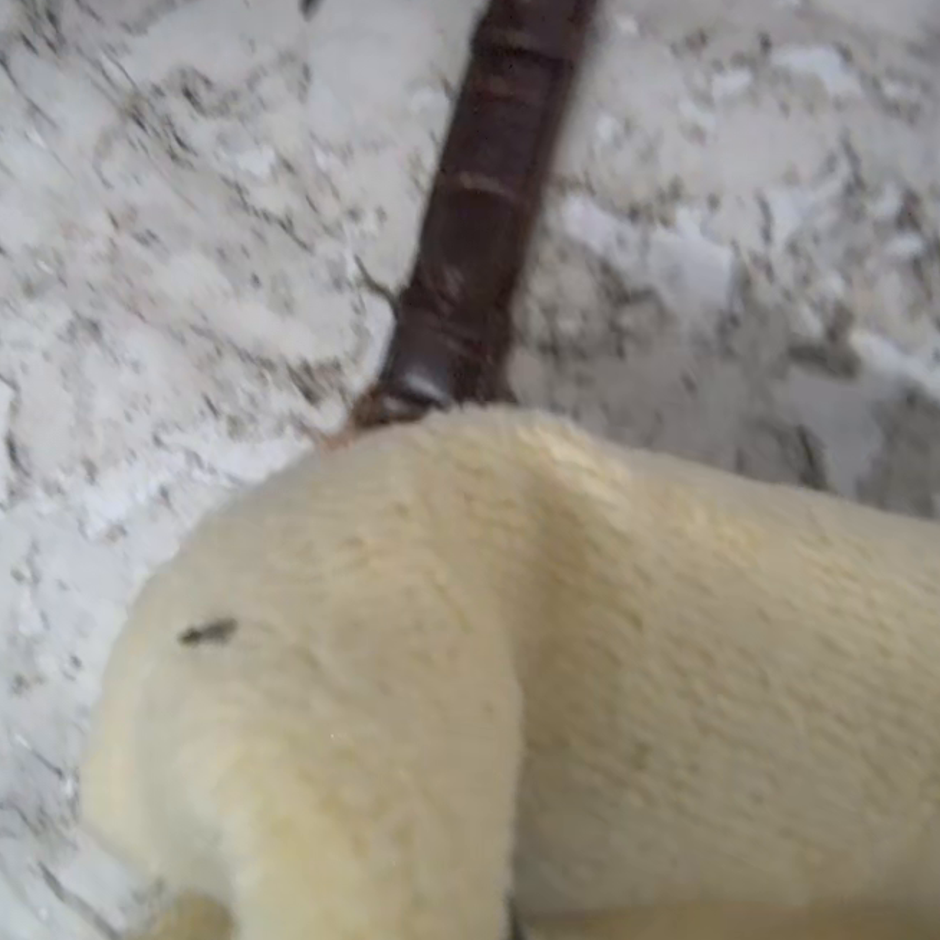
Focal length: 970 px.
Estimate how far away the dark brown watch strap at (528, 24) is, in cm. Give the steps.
Real size ≈ 1.7 cm
Endpoints: (485, 11), (586, 43)
Size in pixels = √((586 − 485)² + (43 − 11)²) = 106 px
Depth = focal length × real size / size in pixels = 970 × 1.7 / 106 = 15.6 cm
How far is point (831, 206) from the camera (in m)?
0.149
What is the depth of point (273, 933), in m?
0.067
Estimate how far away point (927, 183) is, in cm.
14.5
